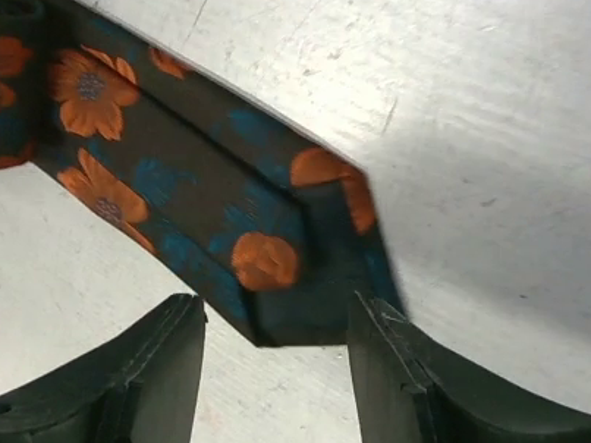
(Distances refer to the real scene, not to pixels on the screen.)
**The spot at pixel [327, 261] to the spot at pixel [241, 229], how far? No need to be exact. Don't use digits.**
three centimetres

**From the camera's point of view, which is nearer: the spot at pixel [492, 5] or the spot at pixel [327, 261]?**
the spot at pixel [492, 5]

**How far back from the spot at pixel [417, 264] is the spot at pixel [18, 128] along the optical axis? No need to be exact. Don't use digits.**
three centimetres

